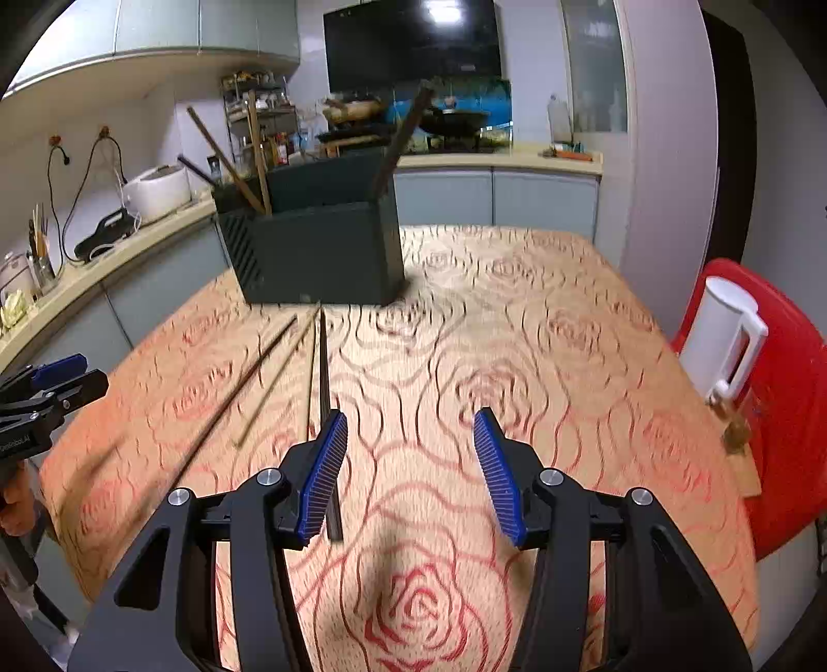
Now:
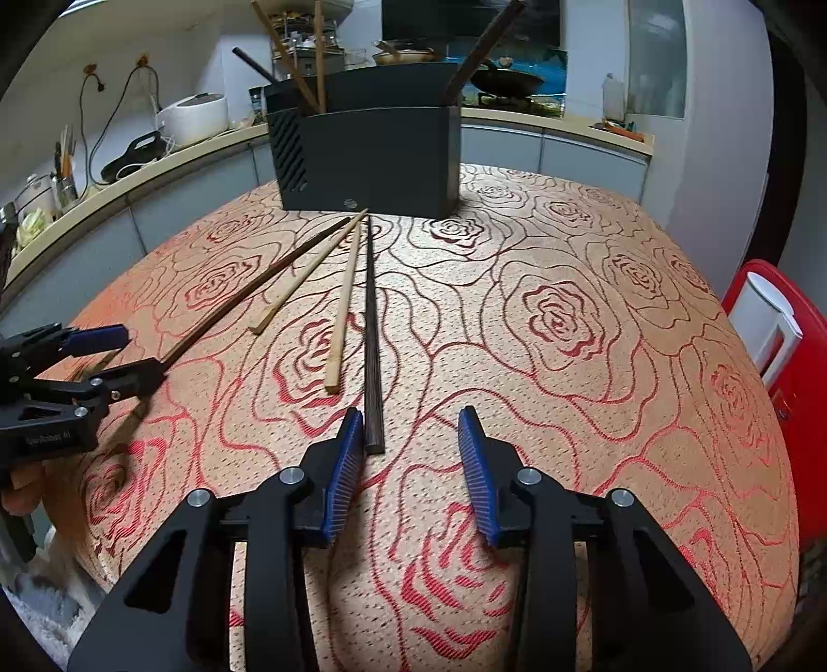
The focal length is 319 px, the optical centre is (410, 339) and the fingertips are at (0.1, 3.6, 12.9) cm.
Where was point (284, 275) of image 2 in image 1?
[253, 386]
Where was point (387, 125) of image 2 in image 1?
[324, 227]
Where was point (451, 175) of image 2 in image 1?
[390, 261]
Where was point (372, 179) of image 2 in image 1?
[319, 275]
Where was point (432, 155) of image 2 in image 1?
[368, 251]
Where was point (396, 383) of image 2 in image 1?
[349, 485]
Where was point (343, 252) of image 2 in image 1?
[301, 356]
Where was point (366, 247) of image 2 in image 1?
[320, 349]
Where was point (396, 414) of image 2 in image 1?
[350, 510]
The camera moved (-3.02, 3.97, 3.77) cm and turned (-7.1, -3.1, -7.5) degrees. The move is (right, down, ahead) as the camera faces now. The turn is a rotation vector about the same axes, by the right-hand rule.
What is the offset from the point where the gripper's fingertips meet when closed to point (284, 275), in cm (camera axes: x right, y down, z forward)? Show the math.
Same point in image 1: (253, 386)
Lens distortion: too large to triangulate
Depth by eye ~ 22.8 cm
Right of the camera ~ -9.7 cm
Down from the camera ~ -4.9 cm
From the fingertips = (right, down, depth) - fingertips = (-9.7, -4.9, 22.8) - (0.1, 3.6, 12.9) = (-9.8, -8.5, 9.9) cm
Would the fingertips close on that exact spot? no
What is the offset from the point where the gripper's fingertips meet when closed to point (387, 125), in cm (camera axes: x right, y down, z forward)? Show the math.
Same point in image 1: (324, 227)
Lens distortion: too large to triangulate
Depth by eye ~ 24.6 cm
Right of the camera ~ -2.1 cm
Down from the camera ~ -19.8 cm
From the fingertips = (right, down, depth) - fingertips = (-2.1, -19.8, 24.6) - (0.1, 3.6, 12.9) = (-2.2, -23.4, 11.7) cm
Would the fingertips close on that exact spot? no
